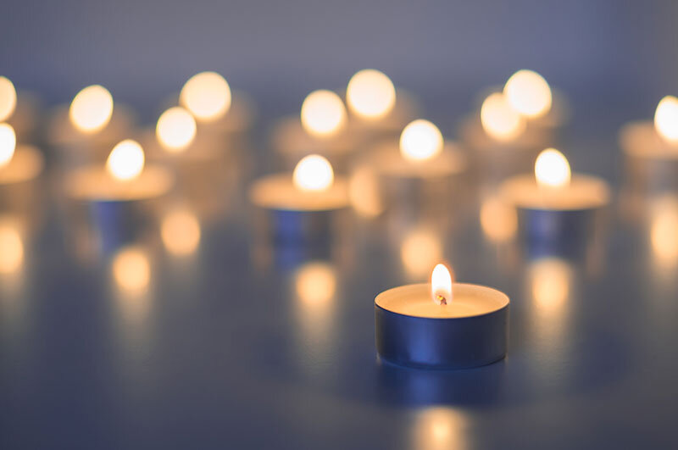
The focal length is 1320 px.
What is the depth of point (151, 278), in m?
0.482
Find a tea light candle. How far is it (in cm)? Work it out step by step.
Position in the image: (441, 324)
Edge pixels: (375, 324), (507, 324)
Size in the image = 507 - 375 = 132 px
True size ~ 3.8 cm
Depth = focal length * true size / size in the image = 1320 * 3.8 / 132 = 38.0 cm
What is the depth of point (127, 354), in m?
0.402
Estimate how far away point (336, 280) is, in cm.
47.4
